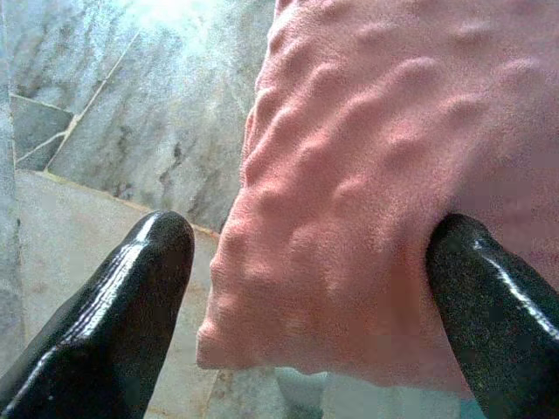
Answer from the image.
Seen from the camera, the point at column 29, row 176 lies at a depth of 0.487 metres.
Looking through the camera, the pillow near column 368, row 174 is about 0.100 metres away.
A straight line from the point at column 141, row 165 to the pillow near column 368, row 174 would be 0.460 metres long.
In the real scene, the point at column 394, row 114 and the point at column 29, row 176 are separated by 0.542 metres, point to point.
The point at column 394, row 114 and the point at column 525, row 282 differ in depth, and the closer of them is the point at column 525, row 282.
Between the point at column 141, row 165 and the point at column 402, row 204, the one lying at greater depth is the point at column 141, row 165.
In camera coordinates, the point at column 391, row 23 has a depth of 0.113 metres.
The point at column 515, row 122 sits 0.100 metres from the camera.
